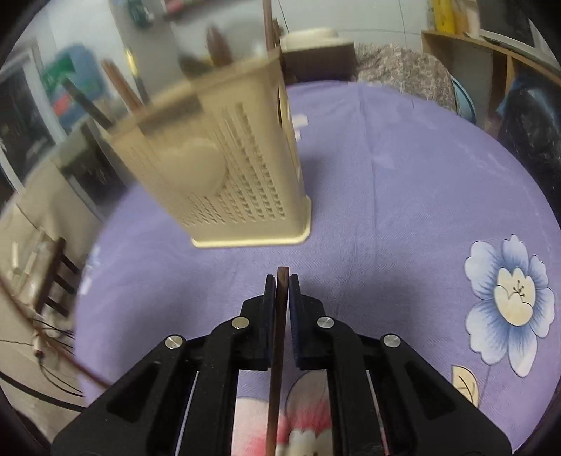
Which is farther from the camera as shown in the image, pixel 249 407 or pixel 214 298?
pixel 214 298

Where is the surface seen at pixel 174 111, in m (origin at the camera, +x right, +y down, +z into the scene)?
(-0.063, -0.068, 0.103)

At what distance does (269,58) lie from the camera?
0.090 meters

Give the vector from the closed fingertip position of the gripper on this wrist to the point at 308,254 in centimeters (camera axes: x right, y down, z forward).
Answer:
(2.3, -1.2, 6.1)

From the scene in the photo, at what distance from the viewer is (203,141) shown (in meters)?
0.121

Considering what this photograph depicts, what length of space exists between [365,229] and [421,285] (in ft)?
0.241

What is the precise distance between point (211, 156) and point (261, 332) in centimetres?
10.9

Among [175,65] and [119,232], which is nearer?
[175,65]

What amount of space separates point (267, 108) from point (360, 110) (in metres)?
0.317

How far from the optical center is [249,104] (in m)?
0.100

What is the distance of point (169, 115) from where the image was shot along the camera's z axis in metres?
0.105

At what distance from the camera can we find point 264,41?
0.372ft

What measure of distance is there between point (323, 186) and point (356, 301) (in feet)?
0.449

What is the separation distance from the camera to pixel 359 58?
0.572m

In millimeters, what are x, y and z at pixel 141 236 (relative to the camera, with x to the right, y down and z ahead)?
(-209, 15, 274)

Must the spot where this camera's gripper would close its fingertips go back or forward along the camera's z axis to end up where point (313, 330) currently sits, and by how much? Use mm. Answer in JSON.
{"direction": "back", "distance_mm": 55}

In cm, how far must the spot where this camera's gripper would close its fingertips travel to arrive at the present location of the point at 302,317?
4.9

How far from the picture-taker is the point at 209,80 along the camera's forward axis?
0.290 feet

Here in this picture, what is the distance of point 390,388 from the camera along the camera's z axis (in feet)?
0.144

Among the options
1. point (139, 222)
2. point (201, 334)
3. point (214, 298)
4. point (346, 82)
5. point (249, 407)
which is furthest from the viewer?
point (346, 82)

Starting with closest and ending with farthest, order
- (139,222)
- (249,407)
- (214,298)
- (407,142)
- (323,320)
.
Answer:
(323,320)
(249,407)
(214,298)
(407,142)
(139,222)

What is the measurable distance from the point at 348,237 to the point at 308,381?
0.416 ft

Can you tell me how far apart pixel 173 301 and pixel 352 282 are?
0.172 meters

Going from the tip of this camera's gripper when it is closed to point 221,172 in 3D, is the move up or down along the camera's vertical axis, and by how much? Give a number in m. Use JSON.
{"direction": "up", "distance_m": 0.074}

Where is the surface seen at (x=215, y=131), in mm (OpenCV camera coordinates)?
(-39, -56, 115)

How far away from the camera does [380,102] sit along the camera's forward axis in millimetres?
340

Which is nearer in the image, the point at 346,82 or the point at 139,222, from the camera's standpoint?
the point at 139,222
